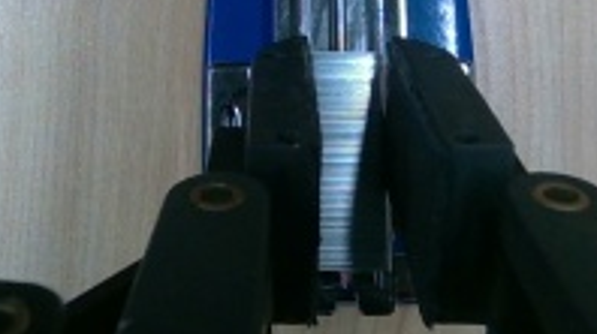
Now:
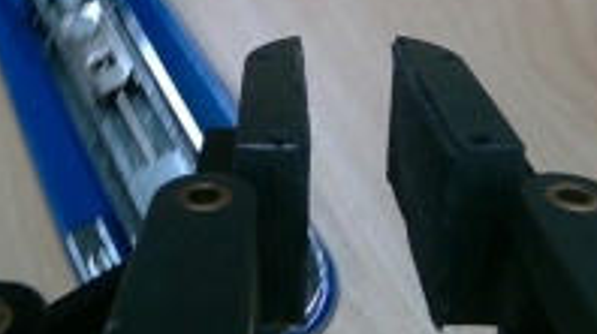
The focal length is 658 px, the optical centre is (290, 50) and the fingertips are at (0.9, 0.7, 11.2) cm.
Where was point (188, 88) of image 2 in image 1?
out of view
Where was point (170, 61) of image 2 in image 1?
out of view
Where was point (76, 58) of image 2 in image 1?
out of view
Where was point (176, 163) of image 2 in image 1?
[359, 59]
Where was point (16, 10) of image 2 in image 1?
out of view
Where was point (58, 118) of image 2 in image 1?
out of view
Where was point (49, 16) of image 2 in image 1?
out of view
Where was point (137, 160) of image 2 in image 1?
[324, 32]
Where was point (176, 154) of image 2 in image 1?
[370, 48]
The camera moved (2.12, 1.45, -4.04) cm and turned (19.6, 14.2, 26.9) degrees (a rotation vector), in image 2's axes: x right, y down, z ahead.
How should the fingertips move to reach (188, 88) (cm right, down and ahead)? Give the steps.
In image 1: out of view, so can't triangulate
Depth ≈ 17.9 cm
Right of the camera = (x − centre x) × depth ÷ focal length = (188 − 290) × 17.9 ÷ 658 = -2.8 cm
Down from the camera = (y − centre y) × depth ÷ focal length = (88 − 50) × 17.9 ÷ 658 = 1.0 cm
Offset = (right, down, depth) − fingertips = (-2.8, 1.0, 17.9) − (0.9, 0.7, 11.2) = (-3.7, 0.3, 6.7) cm
If I closed now, would that point be between the fingertips? no
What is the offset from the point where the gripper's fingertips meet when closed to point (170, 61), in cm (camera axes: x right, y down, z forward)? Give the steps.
In image 1: out of view, so can't triangulate
Depth ≈ 18.3 cm
Right of the camera = (x − centre x) × depth ÷ focal length = (170 − 290) × 18.3 ÷ 658 = -3.3 cm
Down from the camera = (y − centre y) × depth ÷ focal length = (61 − 50) × 18.3 ÷ 658 = 0.3 cm
Offset = (right, down, depth) − fingertips = (-3.3, 0.3, 18.3) − (0.9, 0.7, 11.2) = (-4.2, -0.4, 7.1) cm
If I closed now, would that point be between the fingertips? no
